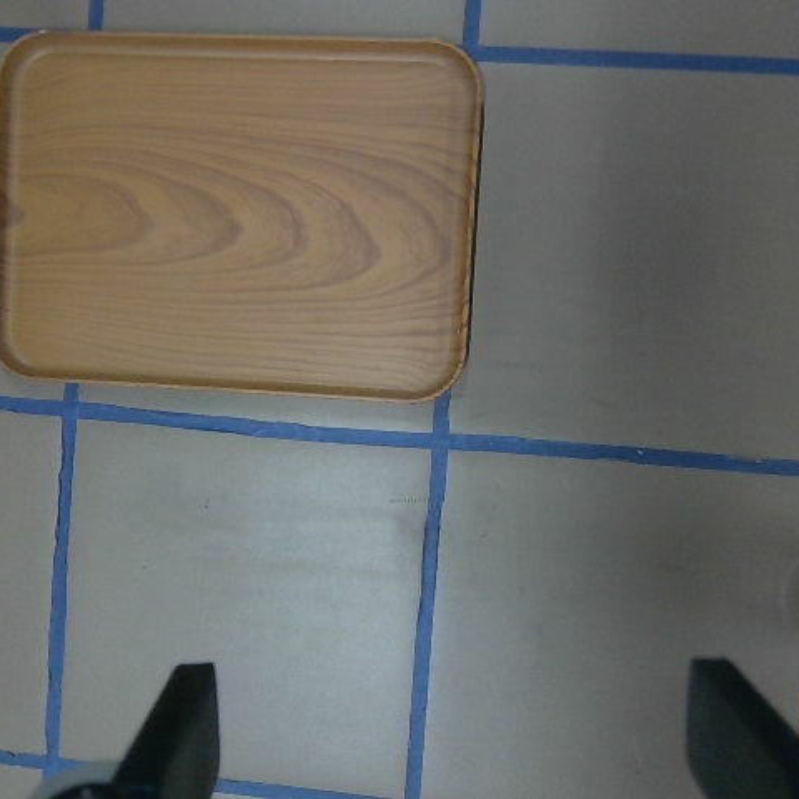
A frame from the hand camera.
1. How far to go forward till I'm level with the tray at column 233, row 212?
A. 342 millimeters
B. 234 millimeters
A
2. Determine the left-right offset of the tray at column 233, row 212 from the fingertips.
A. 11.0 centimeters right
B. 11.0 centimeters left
B
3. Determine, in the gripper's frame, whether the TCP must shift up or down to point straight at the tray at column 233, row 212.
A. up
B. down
A
